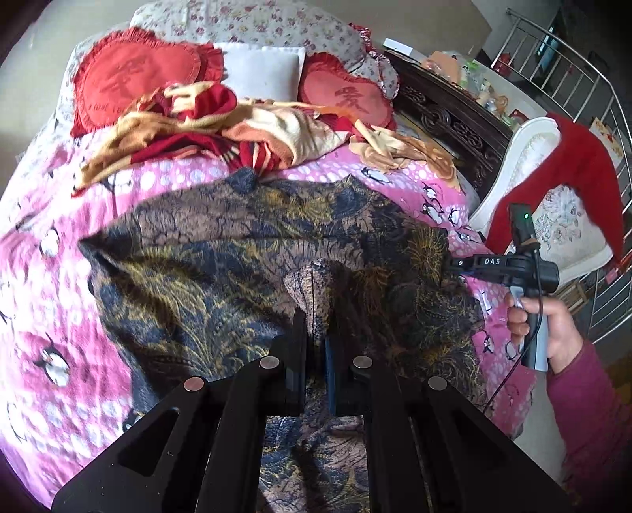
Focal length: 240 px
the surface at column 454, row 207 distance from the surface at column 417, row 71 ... 91.9 cm
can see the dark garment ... yes
